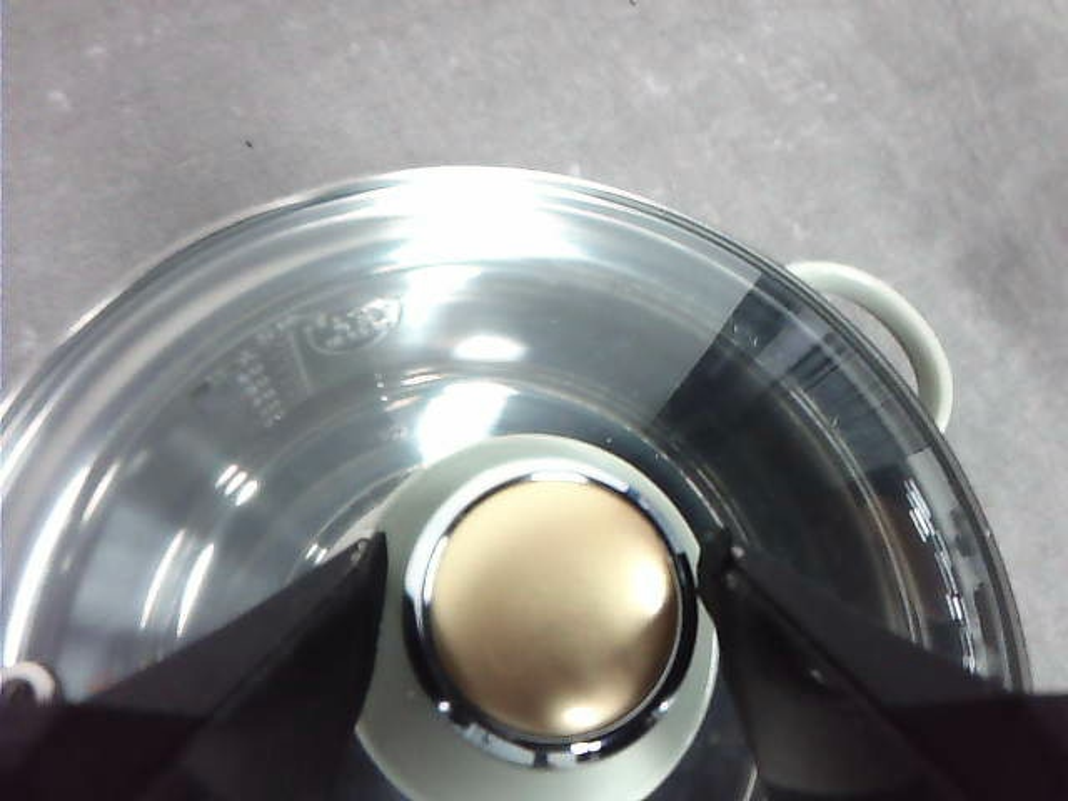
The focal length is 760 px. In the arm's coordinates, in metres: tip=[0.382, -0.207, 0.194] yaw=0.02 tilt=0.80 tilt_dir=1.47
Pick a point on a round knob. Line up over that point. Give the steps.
Round knob: at (554, 591)
Going straight down, the gripper lands at: (546, 554)
Gap right in the picture ≈ 0.000 m
Gap up in the picture ≈ -0.009 m
Picture right, in the arm's axes = (cos(yaw), sin(yaw)) = (cos(0.02), sin(0.02)) = (1.000, 0.020)
Picture up, in the arm's axes = (-sin(yaw), cos(yaw)) = (-0.020, 1.000)
Move = gap right · picture right + gap up · picture up = 0.000 · (1.000, 0.020) + (-0.009) · (-0.020, 1.000) = (0.000, -0.009) m
New position = tip + move = (0.382, -0.207) + (0.000, -0.009) = (0.382, -0.216) m
Distance to move = √(0.000² + (-0.009)²) = 0.009 m
Lined up to begin with (within 0.02 m)? 0.009 < 0.02, so yes
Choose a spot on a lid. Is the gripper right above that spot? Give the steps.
Lid: at (369, 329)
Going straight down, the gripper lands at: (546, 554)
Gap right in the picture ≈ -0.043 m
Gap up in the picture ≈ 0.078 m
Picture right, in the arm's axes = (cos(yaw), sin(yaw)) = (cos(0.02), sin(0.02)) = (1.000, 0.020)
Picture up, in the arm's axes = (-sin(yaw), cos(yaw)) = (-0.020, 1.000)
Move = gap right · picture right + gap up · picture up = -0.043 · (1.000, 0.020) + 0.078 · (-0.020, 1.000) = (-0.045, 0.077) m
New position = tip + move = (0.382, -0.207) + (-0.045, 0.077) = (0.337, -0.130) m
Distance to move = √((-0.045)² + 0.077²) = 0.089 m
Lined up (within 0.02 m)? 0.089 ≥ 0.02, so no
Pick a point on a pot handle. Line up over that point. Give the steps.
Pot handle: at (843, 282)
Going straight down, the gripper lands at: (546, 554)
Gap right in the picture ≈ 0.099 m
Gap up in the picture ≈ 0.099 m
Picture right, in the arm's axes = (cos(yaw), sin(yaw)) = (cos(0.02), sin(0.02)) = (1.000, 0.020)
Picture up, in the arm's axes = (-sin(yaw), cos(yaw)) = (-0.020, 1.000)
Move = gap right · picture right + gap up · picture up = 0.099 · (1.000, 0.020) + 0.099 · (-0.020, 1.000) = (0.097, 0.101) m
New position = tip + move = (0.382, -0.207) + (0.097, 0.101) = (0.479, -0.106) m
Distance to move = √(0.097² + 0.101²) = 0.140 m
Lined up to begin with (within 0.02 m)? 0.140 ≥ 0.02, so no
